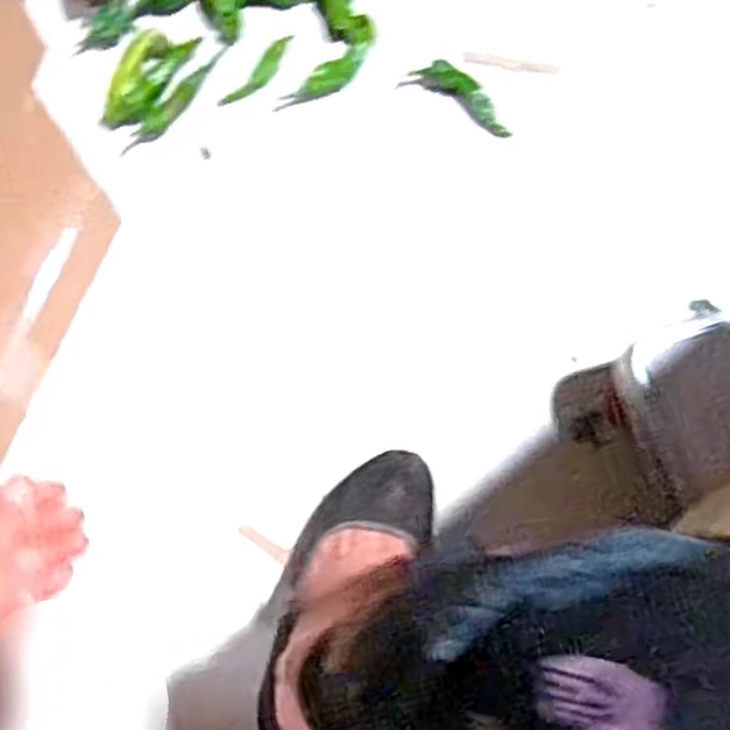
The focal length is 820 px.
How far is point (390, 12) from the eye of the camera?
0.79 m

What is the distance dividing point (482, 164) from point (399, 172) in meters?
0.07

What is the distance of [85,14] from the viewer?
0.80m

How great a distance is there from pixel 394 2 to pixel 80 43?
11.61 inches

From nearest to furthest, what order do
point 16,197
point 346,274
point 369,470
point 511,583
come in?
point 511,583 < point 16,197 < point 369,470 < point 346,274

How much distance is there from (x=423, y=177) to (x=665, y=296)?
23.4 cm

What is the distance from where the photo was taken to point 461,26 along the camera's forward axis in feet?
2.56

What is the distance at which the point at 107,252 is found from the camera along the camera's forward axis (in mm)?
726

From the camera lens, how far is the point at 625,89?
0.74 meters

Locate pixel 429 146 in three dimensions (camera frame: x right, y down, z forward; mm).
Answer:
(58, -195, 746)

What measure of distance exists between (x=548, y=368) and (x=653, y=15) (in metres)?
0.36

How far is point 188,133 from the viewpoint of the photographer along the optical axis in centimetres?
76.1

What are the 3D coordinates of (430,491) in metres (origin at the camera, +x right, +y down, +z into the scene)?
(0.051, 0.100, 0.639)

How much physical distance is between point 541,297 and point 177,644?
0.41 meters

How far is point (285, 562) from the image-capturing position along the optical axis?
2.092ft

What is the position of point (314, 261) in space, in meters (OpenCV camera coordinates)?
(-0.044, -0.091, 0.733)

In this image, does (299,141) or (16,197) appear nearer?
(16,197)

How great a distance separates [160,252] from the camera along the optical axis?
73.1 cm

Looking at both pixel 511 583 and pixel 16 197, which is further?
pixel 16 197

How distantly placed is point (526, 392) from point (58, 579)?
1.314 ft

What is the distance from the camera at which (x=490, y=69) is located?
2.509 ft

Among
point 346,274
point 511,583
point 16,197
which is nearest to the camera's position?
point 511,583

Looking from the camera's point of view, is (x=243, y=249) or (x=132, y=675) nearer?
(x=132, y=675)
